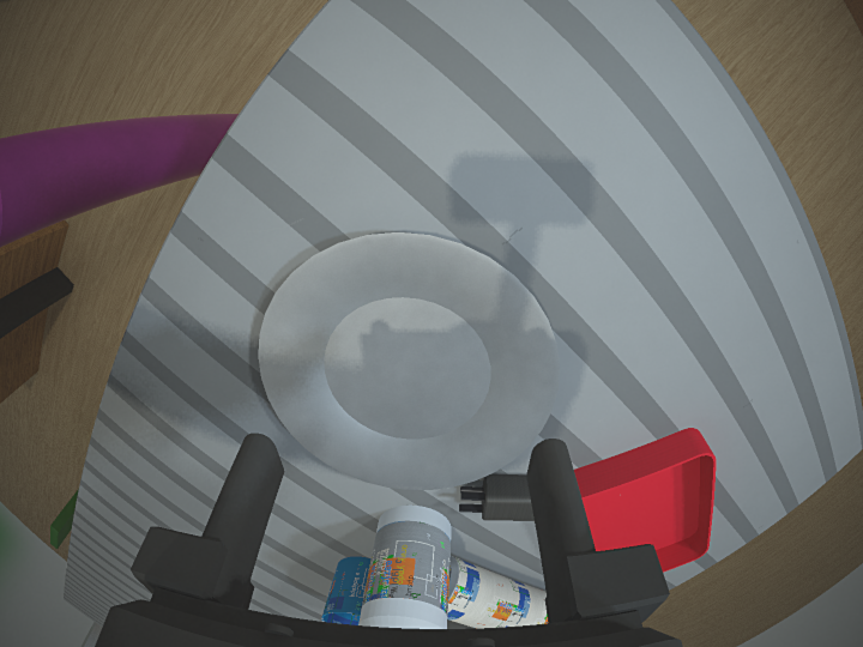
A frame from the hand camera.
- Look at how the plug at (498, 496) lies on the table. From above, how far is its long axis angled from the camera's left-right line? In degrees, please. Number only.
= 2
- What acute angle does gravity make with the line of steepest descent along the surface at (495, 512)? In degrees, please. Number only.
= 90
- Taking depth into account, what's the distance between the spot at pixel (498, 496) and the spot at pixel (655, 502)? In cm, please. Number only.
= 14
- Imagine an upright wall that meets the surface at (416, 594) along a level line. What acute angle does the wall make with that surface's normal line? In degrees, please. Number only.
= 90
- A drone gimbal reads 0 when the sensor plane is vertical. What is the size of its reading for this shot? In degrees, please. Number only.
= 64
